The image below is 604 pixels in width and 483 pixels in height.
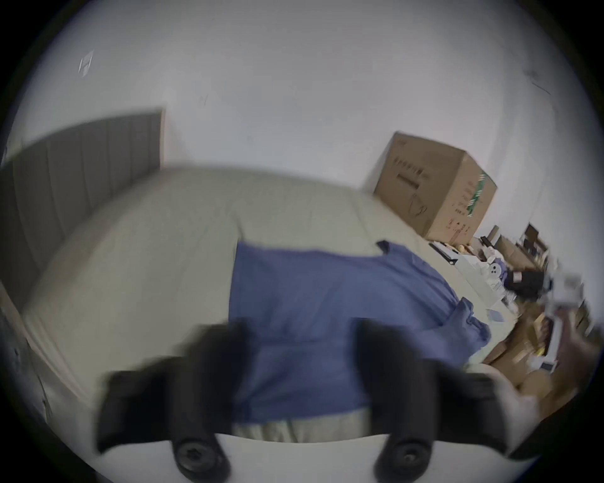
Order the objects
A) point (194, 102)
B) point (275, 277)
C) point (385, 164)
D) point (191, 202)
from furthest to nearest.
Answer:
point (385, 164) → point (194, 102) → point (191, 202) → point (275, 277)

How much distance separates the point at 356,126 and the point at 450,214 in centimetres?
77.3

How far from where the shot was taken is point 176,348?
0.21 m

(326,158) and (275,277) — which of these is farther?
(326,158)

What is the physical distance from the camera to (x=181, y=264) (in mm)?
355

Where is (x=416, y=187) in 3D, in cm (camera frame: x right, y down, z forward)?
(62.0, -29.8, 81.0)

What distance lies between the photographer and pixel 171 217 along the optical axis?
0.49 m

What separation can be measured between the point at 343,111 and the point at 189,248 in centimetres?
110.6

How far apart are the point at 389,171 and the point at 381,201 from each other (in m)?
0.22

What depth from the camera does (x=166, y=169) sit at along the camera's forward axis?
0.89 meters

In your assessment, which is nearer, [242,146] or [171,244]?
[171,244]

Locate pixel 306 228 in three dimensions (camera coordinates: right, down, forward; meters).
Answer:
(0.015, -0.049, 0.631)

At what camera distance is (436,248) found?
0.78 m

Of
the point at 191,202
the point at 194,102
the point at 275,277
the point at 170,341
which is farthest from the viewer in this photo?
the point at 194,102

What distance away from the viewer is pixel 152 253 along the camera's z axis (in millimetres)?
348

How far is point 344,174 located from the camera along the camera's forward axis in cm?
115.0

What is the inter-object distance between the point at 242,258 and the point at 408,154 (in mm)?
1058

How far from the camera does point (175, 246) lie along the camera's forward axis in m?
0.39

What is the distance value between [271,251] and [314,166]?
2.728 ft

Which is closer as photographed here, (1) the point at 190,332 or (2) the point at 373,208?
(1) the point at 190,332

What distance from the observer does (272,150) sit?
1.00 metres

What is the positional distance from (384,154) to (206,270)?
1276 millimetres

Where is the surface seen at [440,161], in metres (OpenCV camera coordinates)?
(0.674, -0.393, 0.642)
